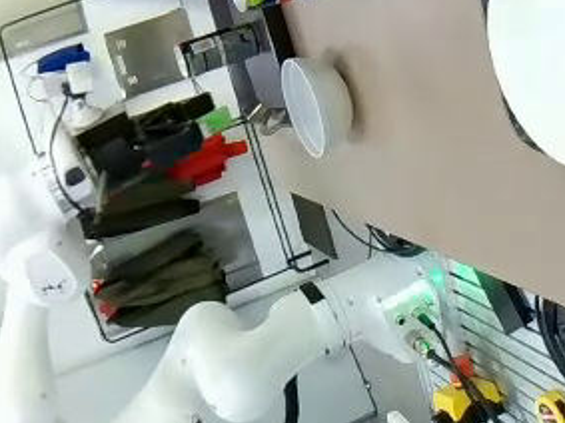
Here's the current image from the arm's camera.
How far back from point (420, 330) is point (140, 66) along the optical axis (m)?

Roughly 2.698 m.

depth from camera for point (220, 210)
Use m.

Its depth is about 4.528 m.

How far is point (462, 324) away from point (140, 66) (m)?

About 3.067 m apart.

In the actual world, point (220, 210) is how far from point (304, 164) (m)?

It's about 3.517 m.

What's nearer the camera in this picture, point (462, 324) or point (328, 50)?

Going with point (328, 50).

Estimate the distance between the camera and point (304, 164). Use m.

Point (304, 164) sits about 1.037 m away.

distance from camera to point (92, 418) (m)?

Depth: 4.298 m.

